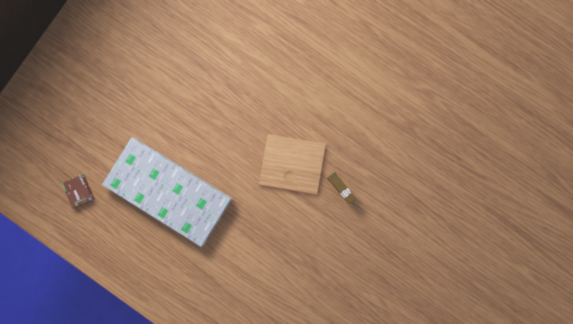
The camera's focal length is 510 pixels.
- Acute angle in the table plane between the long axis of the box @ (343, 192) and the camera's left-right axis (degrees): 51°
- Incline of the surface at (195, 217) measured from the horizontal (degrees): 0°
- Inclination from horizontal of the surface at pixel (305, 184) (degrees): 0°
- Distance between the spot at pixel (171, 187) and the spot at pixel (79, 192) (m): 0.178 m
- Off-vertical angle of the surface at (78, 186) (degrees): 90°
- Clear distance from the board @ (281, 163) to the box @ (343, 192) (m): 0.013 m
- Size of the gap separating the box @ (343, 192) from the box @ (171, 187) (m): 0.183 m
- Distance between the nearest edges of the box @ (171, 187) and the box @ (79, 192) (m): 0.034 m
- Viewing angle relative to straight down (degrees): 2°
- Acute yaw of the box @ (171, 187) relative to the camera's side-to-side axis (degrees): 32°
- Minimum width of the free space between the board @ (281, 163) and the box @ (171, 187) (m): 0.057 m
